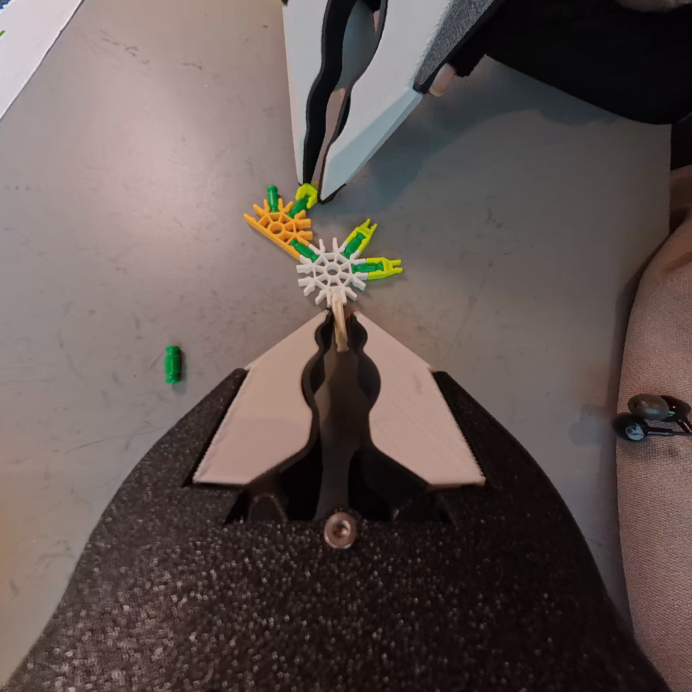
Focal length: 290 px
- distance from the orange fan connector at [280, 225] to the loose green rod at [172, 364]? Give it in metres.
- It's about 0.090 m.
- Quick one: depth of the orange fan connector at [280, 225]? Give it in metres.
- About 0.158 m from the camera.
- distance the beige rod at [340, 325] and the white snowflake connector at [331, 270]
Give it in metres.
- ~0.033 m
- Give me the depth of the white snowflake connector at [331, 270]. Give it in metres.
- Depth: 0.158 m.
